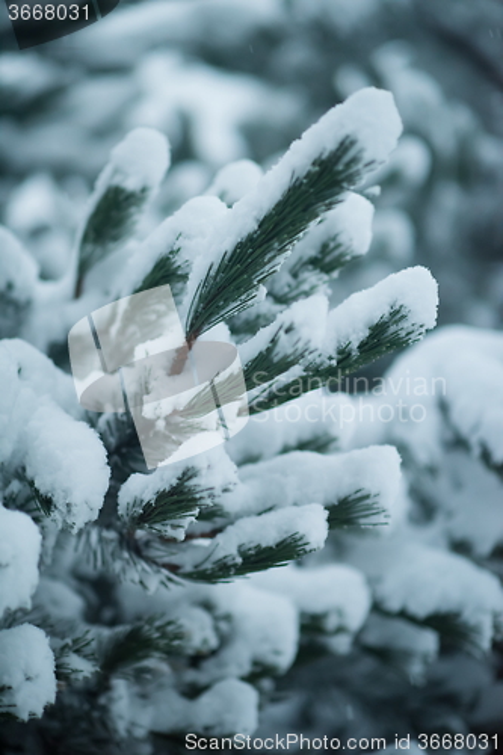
**Judging from the image, how far is the snow-covered pine branch at pixel x=289, y=204 from the pine branch at pixel x=274, y=237? Round it.**
2 cm.

**Depth estimate for the pine branch at pixel x=274, y=237, please. Round it.**
35 cm.

